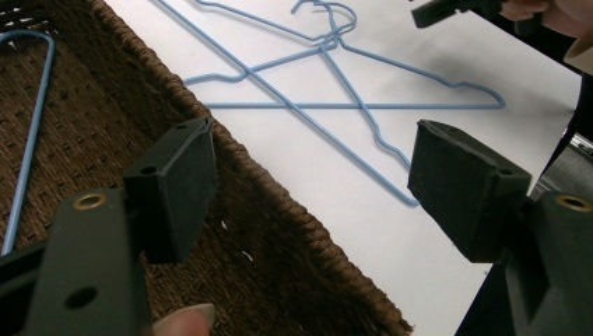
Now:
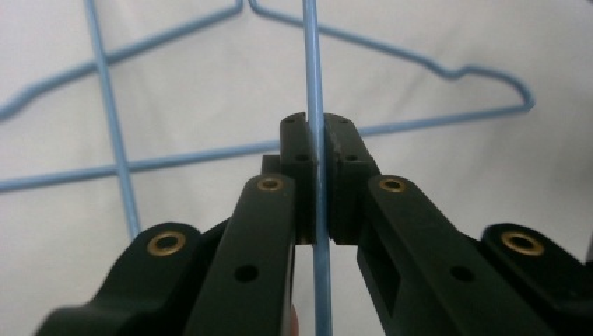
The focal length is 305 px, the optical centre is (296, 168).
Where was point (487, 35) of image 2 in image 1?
[475, 68]
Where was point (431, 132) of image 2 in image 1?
[441, 111]
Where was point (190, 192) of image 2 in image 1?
[319, 119]
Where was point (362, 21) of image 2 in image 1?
[400, 56]
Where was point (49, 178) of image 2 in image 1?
[258, 105]
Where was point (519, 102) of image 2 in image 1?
[495, 103]
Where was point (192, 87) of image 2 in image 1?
[315, 77]
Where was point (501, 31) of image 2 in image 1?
[484, 67]
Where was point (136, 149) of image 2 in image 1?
[293, 99]
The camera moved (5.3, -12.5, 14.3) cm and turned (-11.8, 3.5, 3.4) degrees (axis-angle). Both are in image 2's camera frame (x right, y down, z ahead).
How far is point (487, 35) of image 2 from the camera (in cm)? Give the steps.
Same point in image 1: (475, 68)
Lens distortion: small
Without the rotation = (475, 68) rotated by (11.8, -3.5, -3.4) degrees = (458, -14)
Disparity in y = -14 - 35 = -49 px
Pixels from centre = -14 - 168 = -182 px
Depth = (focal length * move down - pixels from centre * move ahead) / disparity = (305 * (-12.5) - (-182) * 14.3) / (-49) = (-3812.5 - (-2602.6)) / (-49) = -1209.9 / (-49) = 24.7 cm
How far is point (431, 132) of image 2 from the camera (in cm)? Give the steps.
Same point in image 1: (441, 111)
Lens distortion: small
Without the rotation = (441, 111) rotated by (11.8, -3.5, -3.4) degrees = (422, 36)
Disparity in y = 36 - 132 = -96 px
Pixels from centre = 36 - 168 = -132 px
Depth = (focal length * move down - pixels from centre * move ahead) / disparity = (305 * (-12.5) - (-132) * 14.3) / (-96) = (-3812.5 - (-1887.6)) / (-96) = -1924.9 / (-96) = 20.1 cm
